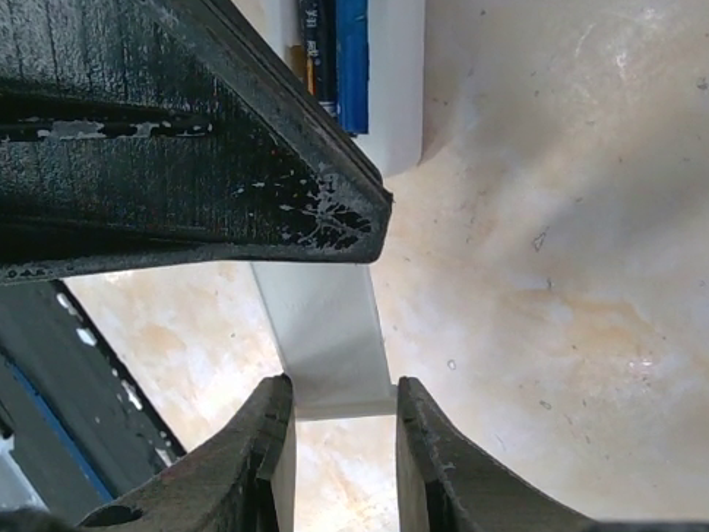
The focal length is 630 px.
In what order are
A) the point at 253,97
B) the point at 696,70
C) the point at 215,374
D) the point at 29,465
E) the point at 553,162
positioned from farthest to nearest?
the point at 29,465
the point at 215,374
the point at 553,162
the point at 696,70
the point at 253,97

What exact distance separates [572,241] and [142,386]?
188mm

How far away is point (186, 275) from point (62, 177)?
0.137 metres

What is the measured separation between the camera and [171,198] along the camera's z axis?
0.100 meters

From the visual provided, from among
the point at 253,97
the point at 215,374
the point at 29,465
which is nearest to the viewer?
the point at 253,97

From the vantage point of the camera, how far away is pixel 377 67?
149 mm

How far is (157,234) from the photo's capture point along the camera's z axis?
104 mm

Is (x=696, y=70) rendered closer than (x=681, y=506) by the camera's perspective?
Yes

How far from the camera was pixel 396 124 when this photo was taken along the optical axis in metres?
0.157

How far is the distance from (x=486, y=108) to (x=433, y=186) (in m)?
0.025

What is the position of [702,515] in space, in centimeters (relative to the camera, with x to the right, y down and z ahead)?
(9.1, 6.5, 16.0)

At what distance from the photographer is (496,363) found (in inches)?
6.99

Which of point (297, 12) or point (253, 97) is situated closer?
point (253, 97)

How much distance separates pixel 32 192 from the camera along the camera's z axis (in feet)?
0.314

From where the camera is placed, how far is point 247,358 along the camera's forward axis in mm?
228

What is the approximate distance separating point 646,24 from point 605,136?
0.080ft

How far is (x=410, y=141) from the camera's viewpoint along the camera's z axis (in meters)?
0.163

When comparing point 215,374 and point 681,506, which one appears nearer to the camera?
point 681,506

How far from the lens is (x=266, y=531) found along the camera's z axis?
0.298ft

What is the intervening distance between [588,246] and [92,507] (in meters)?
0.269

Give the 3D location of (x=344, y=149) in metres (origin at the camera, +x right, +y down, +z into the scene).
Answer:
(-0.002, -0.019, 0.106)

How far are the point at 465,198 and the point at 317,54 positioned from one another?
5.2 centimetres

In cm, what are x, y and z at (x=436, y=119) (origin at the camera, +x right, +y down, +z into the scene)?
(2.1, -3.8, 16.6)
